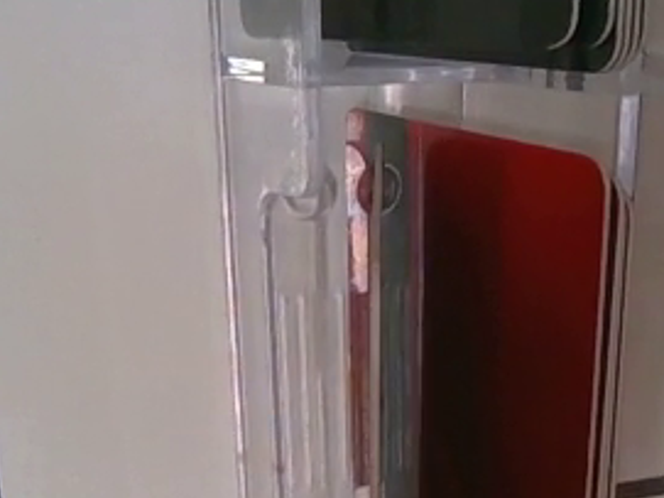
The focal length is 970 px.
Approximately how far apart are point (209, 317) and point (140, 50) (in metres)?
0.038

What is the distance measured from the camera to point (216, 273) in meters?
0.139

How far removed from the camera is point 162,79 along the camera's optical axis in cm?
13.1

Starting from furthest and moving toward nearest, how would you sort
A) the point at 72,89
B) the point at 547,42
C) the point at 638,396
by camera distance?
1. the point at 638,396
2. the point at 72,89
3. the point at 547,42

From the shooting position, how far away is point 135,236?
0.134 metres

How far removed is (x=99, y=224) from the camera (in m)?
0.133

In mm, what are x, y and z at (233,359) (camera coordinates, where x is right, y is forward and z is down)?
(-14, 142, 16)

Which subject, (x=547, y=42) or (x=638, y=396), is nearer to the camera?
(x=547, y=42)

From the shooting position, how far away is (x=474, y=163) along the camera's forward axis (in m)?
0.107

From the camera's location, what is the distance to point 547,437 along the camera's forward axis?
9.8 centimetres

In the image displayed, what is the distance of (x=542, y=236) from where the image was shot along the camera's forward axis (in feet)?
0.316

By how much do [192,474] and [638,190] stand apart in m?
0.082

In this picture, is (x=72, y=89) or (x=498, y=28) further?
(x=72, y=89)

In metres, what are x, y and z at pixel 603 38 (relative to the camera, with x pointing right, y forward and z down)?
(0.024, 0.087, -0.019)

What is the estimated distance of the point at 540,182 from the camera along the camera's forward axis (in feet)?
0.315

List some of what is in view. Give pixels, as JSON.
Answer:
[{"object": "clear tray", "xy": [280, 219]}, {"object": "thin card", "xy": [381, 366]}]

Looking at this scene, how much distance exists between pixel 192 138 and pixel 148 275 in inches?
0.79
